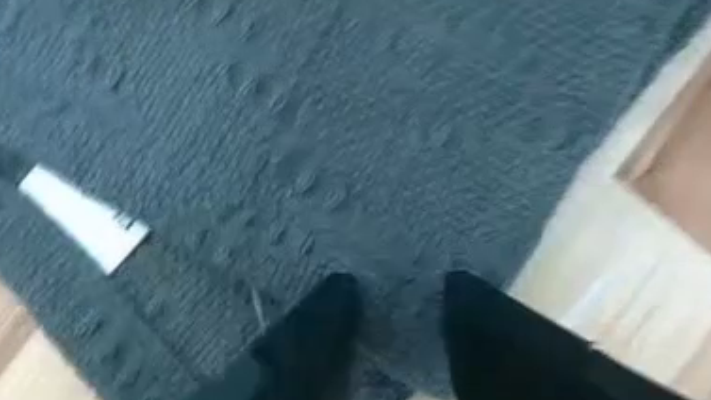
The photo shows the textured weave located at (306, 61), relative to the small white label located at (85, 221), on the right.
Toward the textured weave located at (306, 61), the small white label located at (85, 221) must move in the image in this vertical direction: up.
